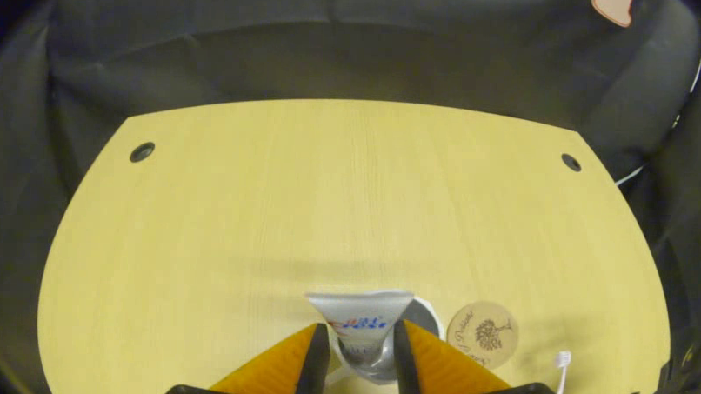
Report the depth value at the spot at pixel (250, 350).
186 millimeters.
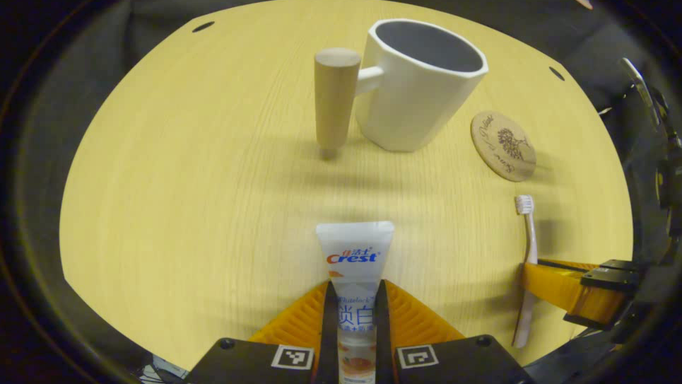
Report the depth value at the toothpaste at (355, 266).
130 millimeters.
